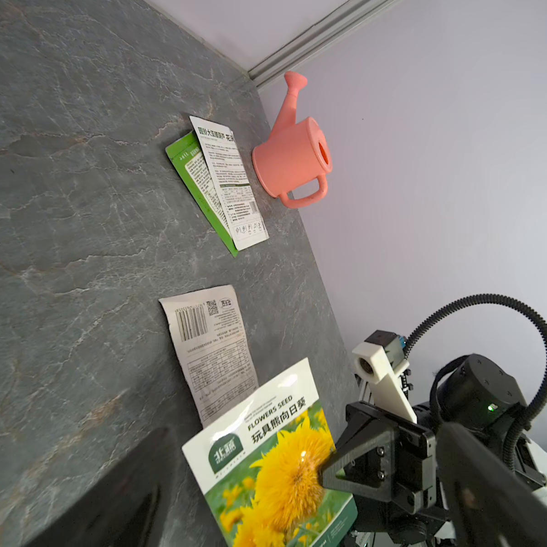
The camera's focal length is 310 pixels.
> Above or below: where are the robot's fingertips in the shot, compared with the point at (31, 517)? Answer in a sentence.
In the shot, the robot's fingertips are above the point at (31, 517).
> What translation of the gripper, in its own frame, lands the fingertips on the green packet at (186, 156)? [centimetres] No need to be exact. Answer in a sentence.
Using the gripper's own axes, the move from the fingertips to the green packet at (186, 156) is 14 cm to the left, 3 cm up and 33 cm forward.
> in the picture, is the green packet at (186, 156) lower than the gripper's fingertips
No.
